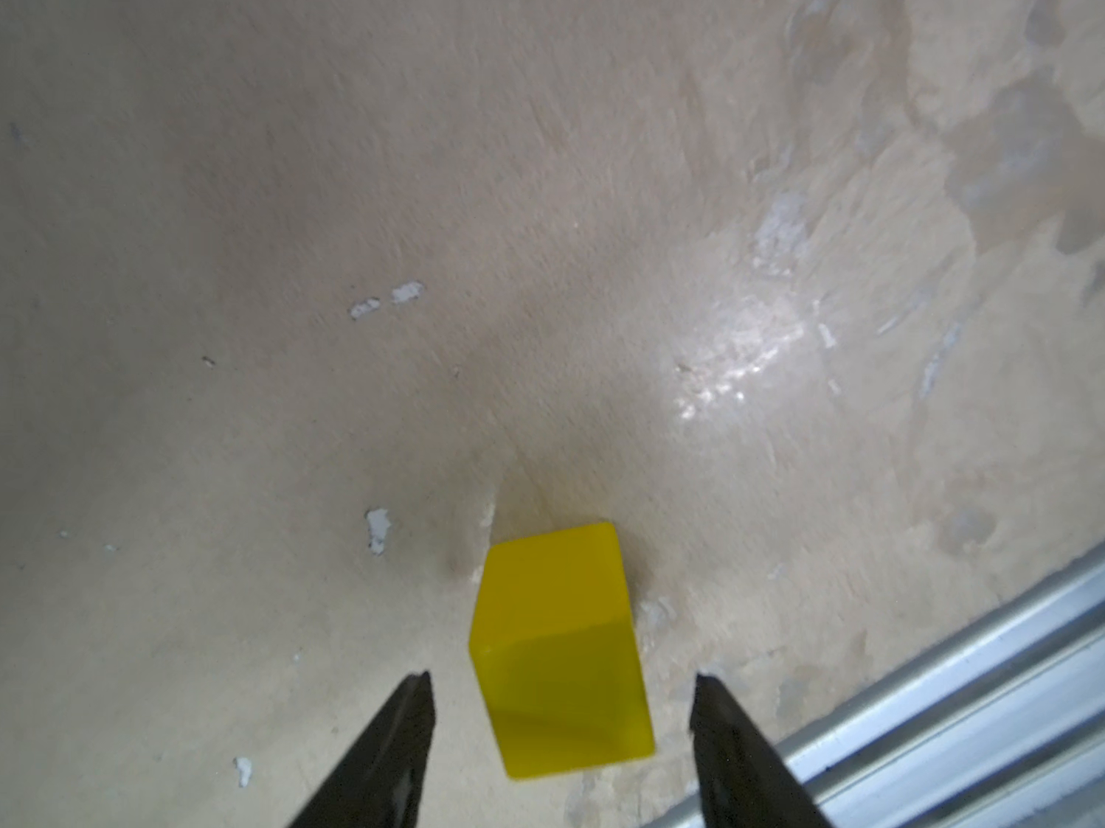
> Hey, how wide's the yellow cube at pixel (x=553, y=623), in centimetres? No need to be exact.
about 3cm
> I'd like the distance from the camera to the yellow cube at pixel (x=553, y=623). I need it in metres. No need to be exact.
about 0.09m
